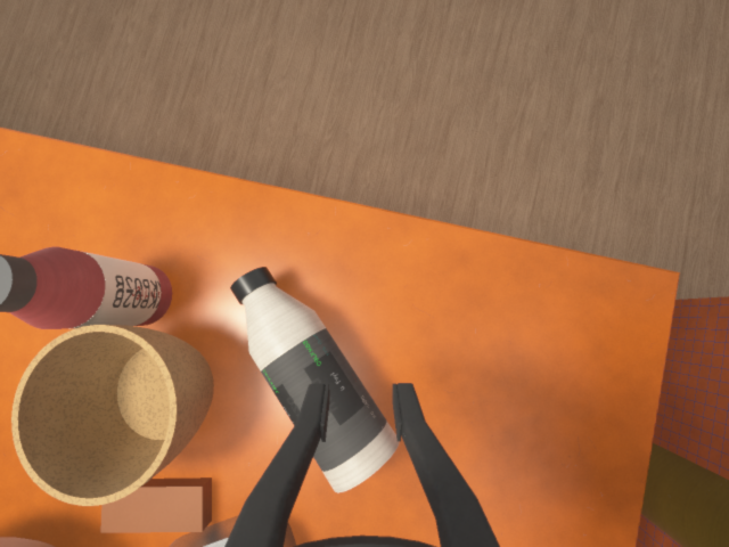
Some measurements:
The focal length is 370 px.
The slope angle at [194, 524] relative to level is 0 deg.
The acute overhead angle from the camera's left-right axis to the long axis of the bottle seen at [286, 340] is 56 deg.
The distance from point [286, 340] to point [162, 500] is 15.9 cm.
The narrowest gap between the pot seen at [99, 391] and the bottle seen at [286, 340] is 3.6 cm.
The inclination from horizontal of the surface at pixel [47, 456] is 87 deg.
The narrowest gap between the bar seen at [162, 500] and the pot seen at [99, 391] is 2.3 cm.
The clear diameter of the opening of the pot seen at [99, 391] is 9.5 cm.
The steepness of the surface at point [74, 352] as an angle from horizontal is 85 deg.
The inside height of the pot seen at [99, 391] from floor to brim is 6.6 cm.
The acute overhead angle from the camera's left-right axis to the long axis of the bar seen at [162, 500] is 3 deg.
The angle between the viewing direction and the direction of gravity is 8 deg.
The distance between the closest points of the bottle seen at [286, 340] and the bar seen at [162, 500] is 8.7 cm.
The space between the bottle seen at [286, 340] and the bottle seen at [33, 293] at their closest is 6.2 cm.
